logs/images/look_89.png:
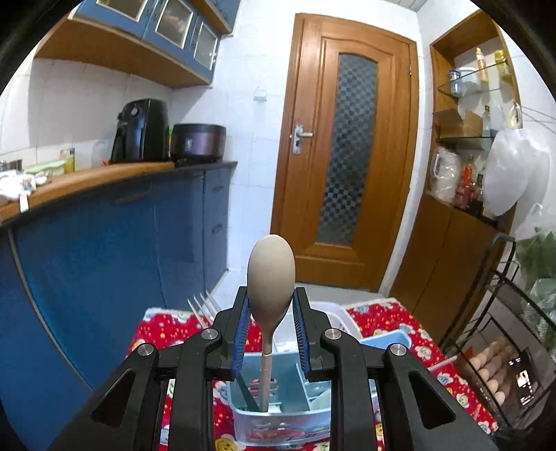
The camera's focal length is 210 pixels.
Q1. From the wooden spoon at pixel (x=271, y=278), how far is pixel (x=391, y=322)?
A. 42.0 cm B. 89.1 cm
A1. A

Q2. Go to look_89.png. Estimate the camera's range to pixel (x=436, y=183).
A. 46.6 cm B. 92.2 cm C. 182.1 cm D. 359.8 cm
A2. B

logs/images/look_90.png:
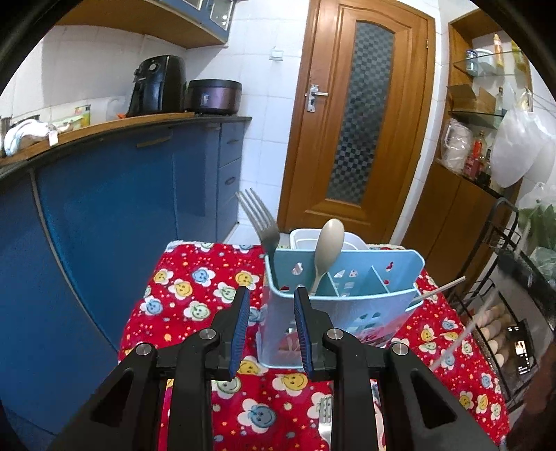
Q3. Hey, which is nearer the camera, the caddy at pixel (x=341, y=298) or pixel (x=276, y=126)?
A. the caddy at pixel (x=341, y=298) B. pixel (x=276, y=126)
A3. A

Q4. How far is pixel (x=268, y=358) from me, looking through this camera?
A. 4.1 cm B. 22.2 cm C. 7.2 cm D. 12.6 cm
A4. B

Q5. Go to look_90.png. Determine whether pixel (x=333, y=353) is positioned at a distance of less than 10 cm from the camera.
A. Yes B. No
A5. A

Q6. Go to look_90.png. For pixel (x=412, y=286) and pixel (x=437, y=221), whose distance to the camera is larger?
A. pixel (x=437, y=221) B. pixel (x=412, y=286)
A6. A

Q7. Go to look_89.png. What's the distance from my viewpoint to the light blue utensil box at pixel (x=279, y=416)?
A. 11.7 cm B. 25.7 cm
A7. A

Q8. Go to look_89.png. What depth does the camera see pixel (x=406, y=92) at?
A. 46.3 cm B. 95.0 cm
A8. B

